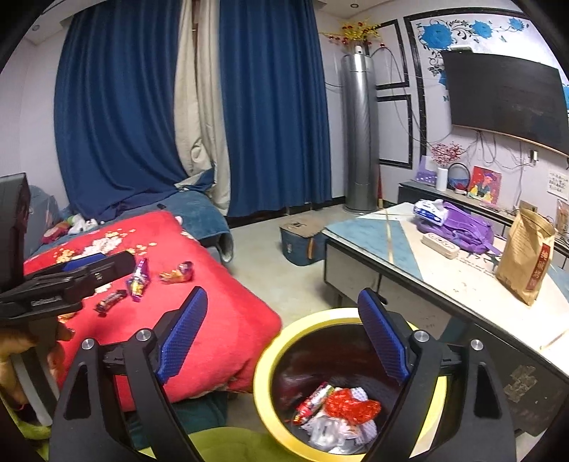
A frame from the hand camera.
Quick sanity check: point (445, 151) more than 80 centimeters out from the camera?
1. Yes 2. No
1.
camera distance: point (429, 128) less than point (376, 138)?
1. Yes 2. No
1.
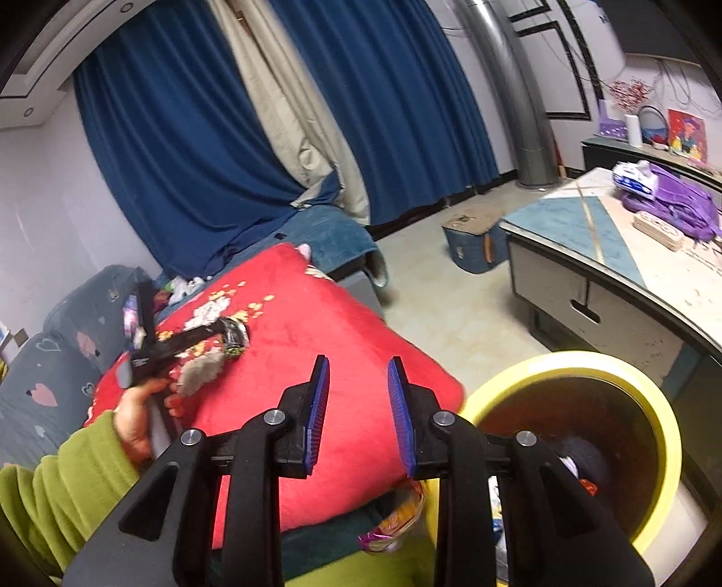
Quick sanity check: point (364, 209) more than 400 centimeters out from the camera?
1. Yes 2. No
2.
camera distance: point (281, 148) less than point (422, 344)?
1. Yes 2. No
2.
